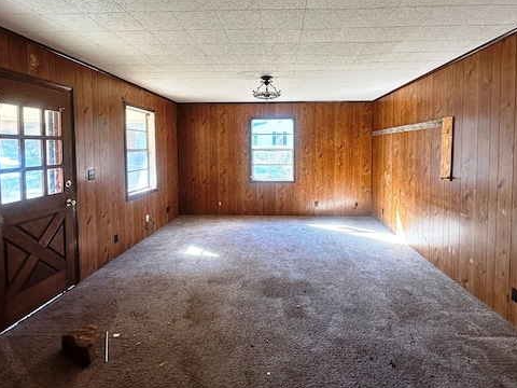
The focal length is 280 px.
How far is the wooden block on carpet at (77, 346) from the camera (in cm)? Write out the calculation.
Edge pixels: (84, 326), (84, 367)
Actual size ~ 28.0 cm
Size in the image = 367 - 326 = 41 px
Depth = focal length * actual size / size in the image = 280 * 28.0 / 41 = 191.2 cm
